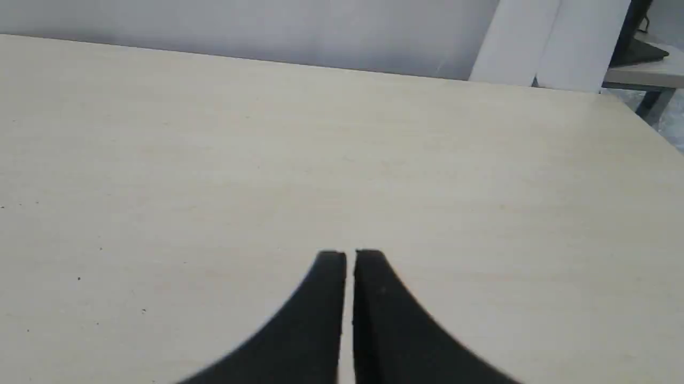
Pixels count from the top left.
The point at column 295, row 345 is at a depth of 2.9 in.
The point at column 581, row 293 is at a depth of 15.3 in.
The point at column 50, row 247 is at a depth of 13.6 in.
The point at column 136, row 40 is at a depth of 26.9 in.
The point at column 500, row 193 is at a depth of 19.5 in.
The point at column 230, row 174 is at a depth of 17.8 in.
